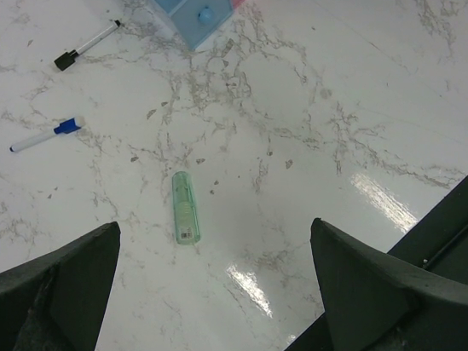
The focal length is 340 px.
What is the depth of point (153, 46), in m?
0.440
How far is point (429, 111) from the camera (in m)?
0.361
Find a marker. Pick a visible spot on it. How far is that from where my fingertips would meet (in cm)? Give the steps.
Where the fingertips would meet: at (213, 228), depth ≈ 14.9 cm
Marker: at (72, 124), depth ≈ 43.3 cm
Ahead = object depth - fingertip depth = 43.3 - 14.9 = 28.4 cm
Right of the fingertips ≈ -18.6 cm
Down from the fingertips ≈ -9.8 cm
Total distance = √(ahead² + right² + down²) = √(28.4² + (-18.6)² + (-9.8)²) = 35.3 cm
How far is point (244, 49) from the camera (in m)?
0.414
